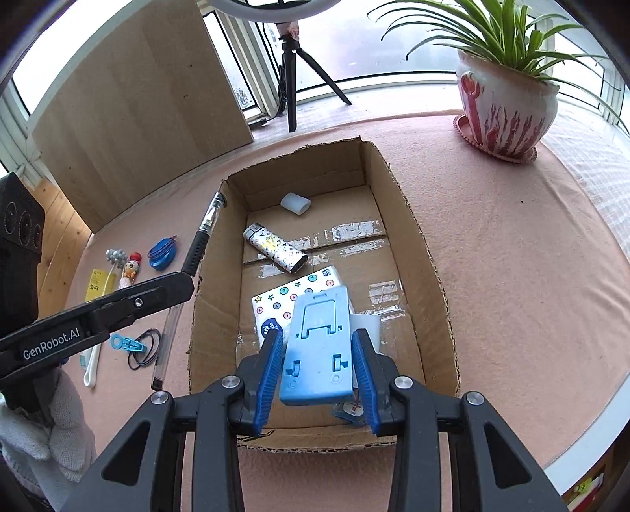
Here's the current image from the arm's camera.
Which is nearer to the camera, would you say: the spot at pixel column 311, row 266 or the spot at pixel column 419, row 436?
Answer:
The spot at pixel column 419, row 436.
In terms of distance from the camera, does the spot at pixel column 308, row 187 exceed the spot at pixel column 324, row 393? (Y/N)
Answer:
Y.
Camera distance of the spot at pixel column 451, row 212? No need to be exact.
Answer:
Roughly 23 cm from the viewpoint.
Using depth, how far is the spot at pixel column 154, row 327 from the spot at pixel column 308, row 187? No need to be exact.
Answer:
I'd say 26 cm.
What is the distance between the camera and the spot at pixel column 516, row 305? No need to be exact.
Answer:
Depth: 16 cm.
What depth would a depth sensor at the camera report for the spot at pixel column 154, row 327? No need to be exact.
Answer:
That's 25 cm.
